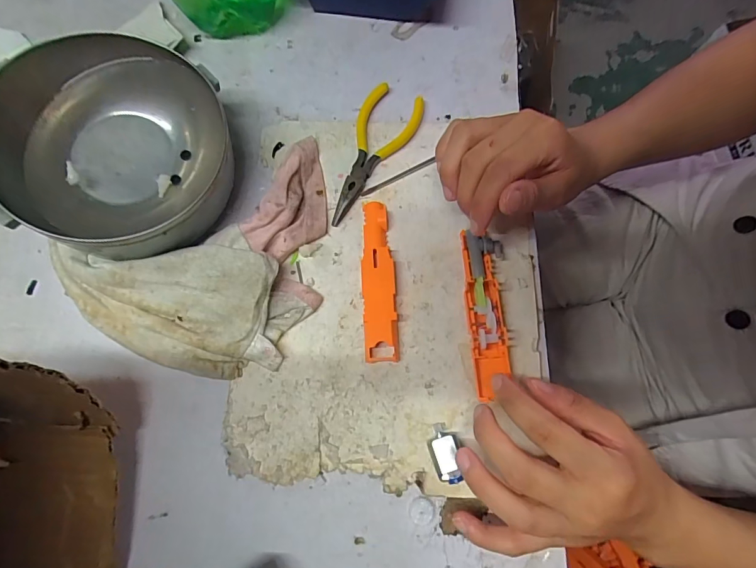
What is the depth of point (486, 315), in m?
0.278
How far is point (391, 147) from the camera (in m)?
0.325
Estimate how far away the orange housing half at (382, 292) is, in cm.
29.7
